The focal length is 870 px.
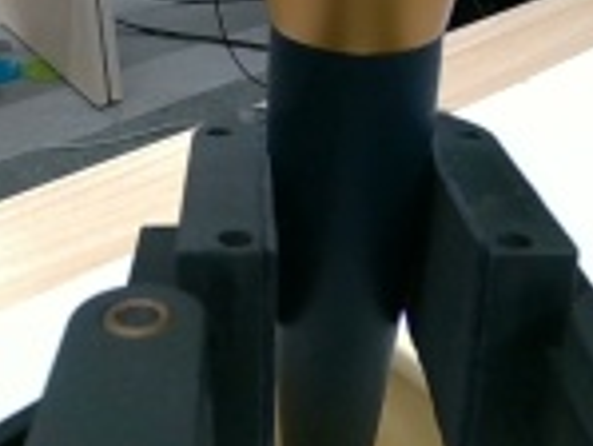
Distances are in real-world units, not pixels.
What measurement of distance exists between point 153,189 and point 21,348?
12.9 cm

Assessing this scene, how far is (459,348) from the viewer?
3.25 inches

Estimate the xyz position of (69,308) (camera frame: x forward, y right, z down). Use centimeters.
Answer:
(33.1, -8.6, 3.2)

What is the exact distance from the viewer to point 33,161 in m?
1.633

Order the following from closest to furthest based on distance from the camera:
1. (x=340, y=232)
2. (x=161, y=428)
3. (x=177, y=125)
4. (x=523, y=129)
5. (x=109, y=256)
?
(x=161, y=428) → (x=340, y=232) → (x=109, y=256) → (x=523, y=129) → (x=177, y=125)

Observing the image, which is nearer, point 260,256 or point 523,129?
point 260,256

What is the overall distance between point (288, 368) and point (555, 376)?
29mm

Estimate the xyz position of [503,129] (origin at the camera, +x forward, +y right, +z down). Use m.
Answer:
(0.436, 0.104, -0.048)

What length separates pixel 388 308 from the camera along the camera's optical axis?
94 millimetres

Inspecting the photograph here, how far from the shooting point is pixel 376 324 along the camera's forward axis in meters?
0.094

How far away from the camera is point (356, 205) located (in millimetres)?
86

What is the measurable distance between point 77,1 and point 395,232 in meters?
1.687

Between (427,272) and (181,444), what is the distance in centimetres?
3.9

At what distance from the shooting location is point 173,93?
6.078 feet

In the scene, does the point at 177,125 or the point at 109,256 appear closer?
the point at 109,256

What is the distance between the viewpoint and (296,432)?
99mm

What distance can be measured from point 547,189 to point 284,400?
1.046 feet

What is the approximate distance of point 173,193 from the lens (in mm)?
418

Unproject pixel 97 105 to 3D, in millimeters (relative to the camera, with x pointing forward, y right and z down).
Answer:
(1802, -422, -249)

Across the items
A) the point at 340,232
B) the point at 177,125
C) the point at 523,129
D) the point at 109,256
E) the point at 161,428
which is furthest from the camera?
the point at 177,125

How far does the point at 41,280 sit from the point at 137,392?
12.58 inches

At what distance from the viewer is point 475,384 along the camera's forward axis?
8.1 cm
